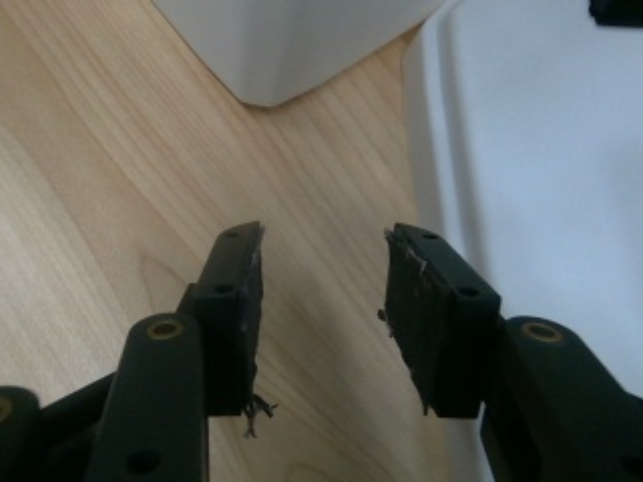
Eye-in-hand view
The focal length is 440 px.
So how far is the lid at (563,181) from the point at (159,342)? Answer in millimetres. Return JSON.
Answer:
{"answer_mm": 124}
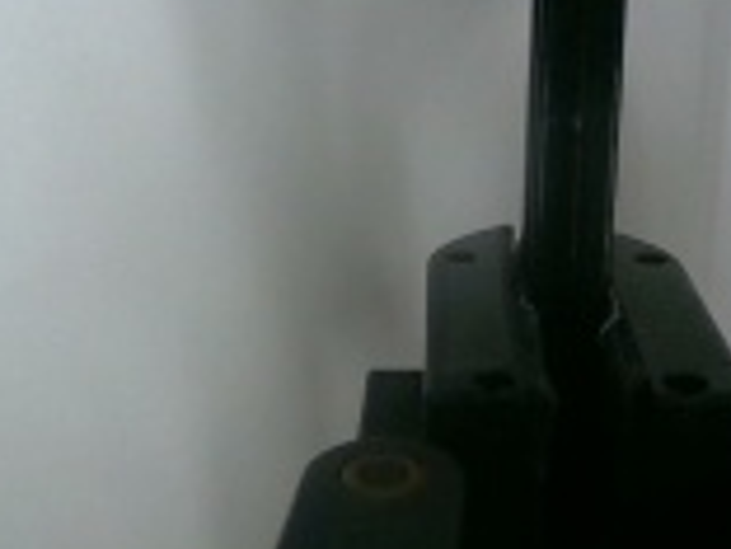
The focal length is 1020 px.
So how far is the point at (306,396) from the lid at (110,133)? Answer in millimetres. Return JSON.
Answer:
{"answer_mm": 63}
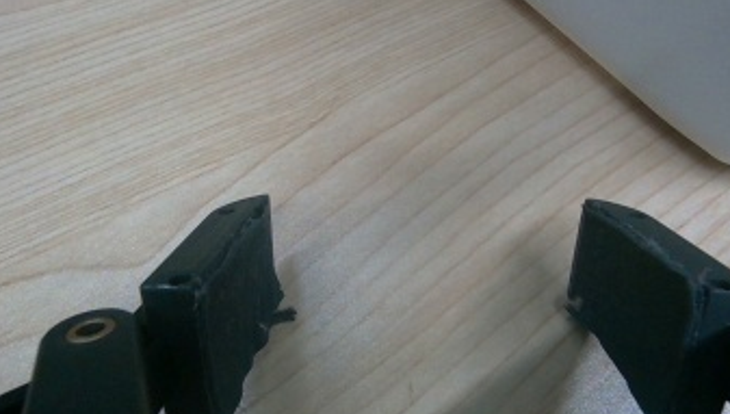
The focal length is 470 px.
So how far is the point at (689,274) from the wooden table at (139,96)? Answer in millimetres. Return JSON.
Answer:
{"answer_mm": 135}
